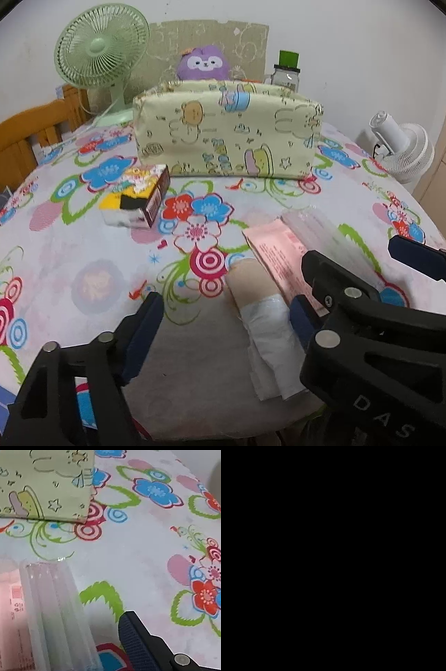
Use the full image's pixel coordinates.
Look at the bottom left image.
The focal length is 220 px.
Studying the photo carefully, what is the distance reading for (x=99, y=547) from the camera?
0.219 m

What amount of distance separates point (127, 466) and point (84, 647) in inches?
13.18

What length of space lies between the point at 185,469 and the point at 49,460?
13.78 inches

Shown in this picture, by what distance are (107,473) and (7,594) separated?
0.259m

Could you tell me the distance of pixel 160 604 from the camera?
0.613 ft

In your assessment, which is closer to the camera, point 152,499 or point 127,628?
point 127,628

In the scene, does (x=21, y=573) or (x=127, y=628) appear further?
(x=21, y=573)

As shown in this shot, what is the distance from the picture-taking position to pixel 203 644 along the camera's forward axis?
167 mm

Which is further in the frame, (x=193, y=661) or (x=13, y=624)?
(x=13, y=624)

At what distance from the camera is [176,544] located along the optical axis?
24.4cm

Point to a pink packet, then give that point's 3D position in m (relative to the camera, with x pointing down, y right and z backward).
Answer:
(2, 622), at (0.045, -0.073, -0.137)

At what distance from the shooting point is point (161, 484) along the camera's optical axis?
1.140ft

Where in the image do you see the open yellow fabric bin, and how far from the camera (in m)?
(9, 467), 0.177 m

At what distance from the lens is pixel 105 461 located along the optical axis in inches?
14.72

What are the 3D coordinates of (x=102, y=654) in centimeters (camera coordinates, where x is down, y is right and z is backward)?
(6.6, -0.3, -14.8)

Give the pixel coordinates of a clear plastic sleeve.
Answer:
(63, 626)

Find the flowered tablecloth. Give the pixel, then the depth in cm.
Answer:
(211, 510), 32.1 cm

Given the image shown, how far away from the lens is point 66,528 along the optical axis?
0.758ft

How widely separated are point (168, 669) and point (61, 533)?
0.589ft

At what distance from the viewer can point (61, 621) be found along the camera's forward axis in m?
0.143

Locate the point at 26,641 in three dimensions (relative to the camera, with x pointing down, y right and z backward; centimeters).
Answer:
(5.5, -5.3, -13.3)
